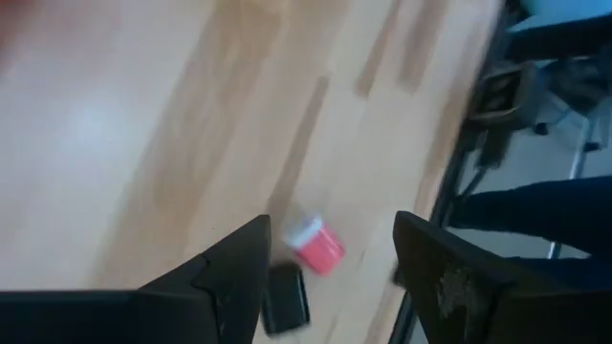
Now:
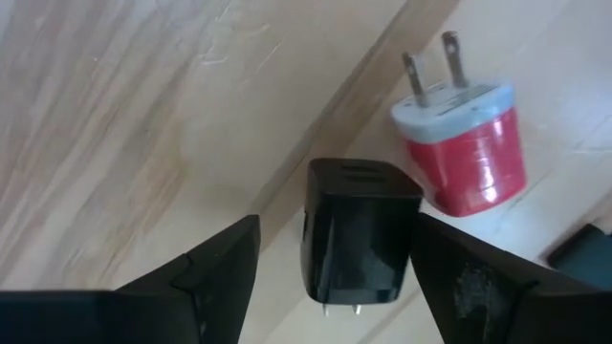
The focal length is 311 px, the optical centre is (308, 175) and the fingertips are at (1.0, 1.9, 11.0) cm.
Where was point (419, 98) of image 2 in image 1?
[288, 230]
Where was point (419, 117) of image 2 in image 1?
[290, 238]
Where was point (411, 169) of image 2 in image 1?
[298, 260]
